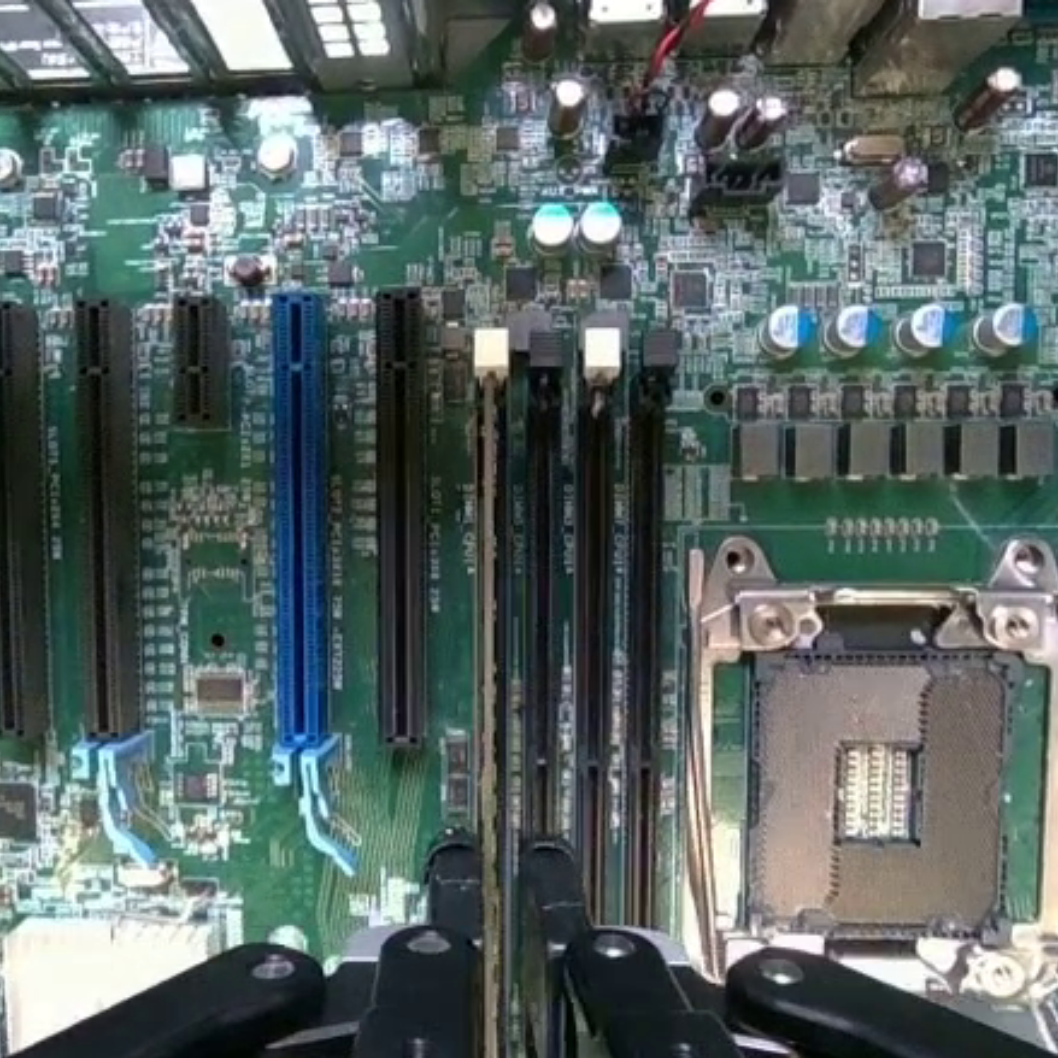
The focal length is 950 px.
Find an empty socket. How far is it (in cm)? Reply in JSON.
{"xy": [892, 782], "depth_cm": 19.1}
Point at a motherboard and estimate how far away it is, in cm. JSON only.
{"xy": [215, 543], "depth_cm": 20.0}
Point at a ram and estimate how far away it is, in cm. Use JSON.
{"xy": [495, 603], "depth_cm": 19.3}
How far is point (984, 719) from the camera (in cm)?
18.8
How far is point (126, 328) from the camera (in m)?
0.195
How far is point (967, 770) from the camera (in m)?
0.189
